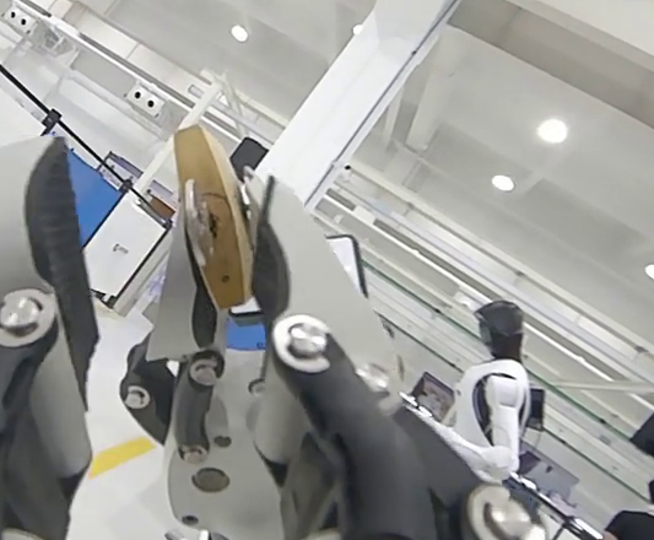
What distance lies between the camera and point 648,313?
9004 millimetres

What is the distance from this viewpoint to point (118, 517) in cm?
219.1

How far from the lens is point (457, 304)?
338.56 inches

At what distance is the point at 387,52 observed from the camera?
587.4cm

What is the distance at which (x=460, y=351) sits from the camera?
28.093 feet
